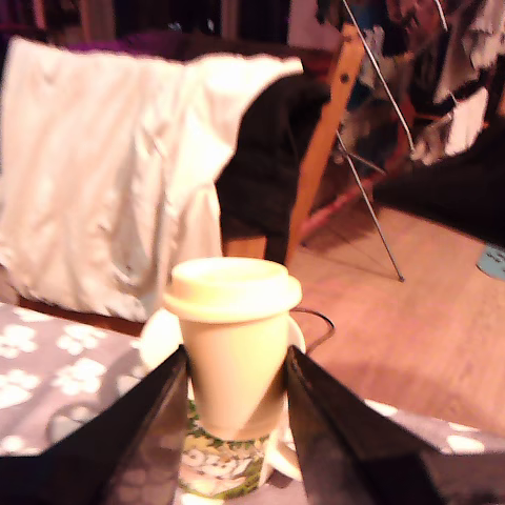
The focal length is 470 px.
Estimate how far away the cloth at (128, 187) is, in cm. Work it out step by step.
Actual size ≈ 28.3 cm
Edge pixels: (103, 312), (155, 59)
Size in pixels = √((155 − 103)² + (312 − 59)²) = 258 px
Depth = focal length × actual size ÷ size in pixels = 470 × 28.3 ÷ 258 = 51.6 cm
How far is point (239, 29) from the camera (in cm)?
314.7
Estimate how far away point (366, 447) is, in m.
0.077
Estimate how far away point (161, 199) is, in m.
0.440
